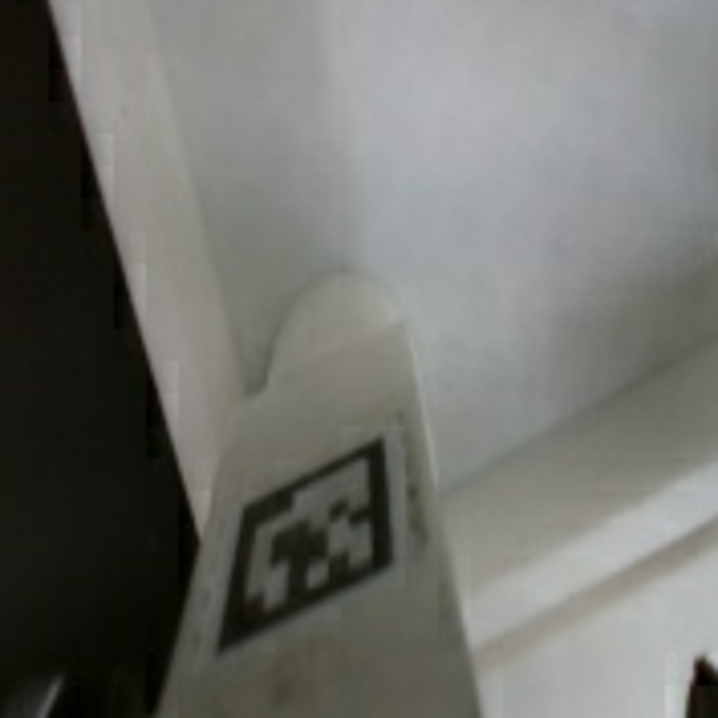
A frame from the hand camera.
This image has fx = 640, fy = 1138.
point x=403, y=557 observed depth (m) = 0.07
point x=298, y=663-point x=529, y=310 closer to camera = point x=298, y=663
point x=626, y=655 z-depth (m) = 0.12
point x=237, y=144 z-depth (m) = 0.13
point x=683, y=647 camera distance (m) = 0.12
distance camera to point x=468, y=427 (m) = 0.14
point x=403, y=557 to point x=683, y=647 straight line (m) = 0.08
